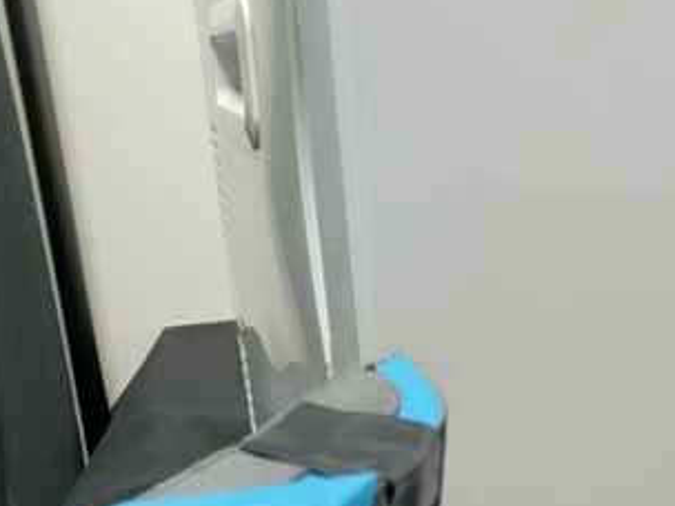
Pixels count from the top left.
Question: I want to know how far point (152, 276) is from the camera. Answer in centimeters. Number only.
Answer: 80.6

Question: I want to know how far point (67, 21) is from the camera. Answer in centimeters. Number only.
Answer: 75.9

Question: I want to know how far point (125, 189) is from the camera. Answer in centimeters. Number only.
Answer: 79.0

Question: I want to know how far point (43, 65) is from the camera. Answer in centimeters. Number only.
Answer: 76.5

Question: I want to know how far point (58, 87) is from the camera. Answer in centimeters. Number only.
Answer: 77.0

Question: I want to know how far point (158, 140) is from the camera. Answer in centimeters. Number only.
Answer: 78.2

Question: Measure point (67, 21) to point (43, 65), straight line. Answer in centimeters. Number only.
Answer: 3.9

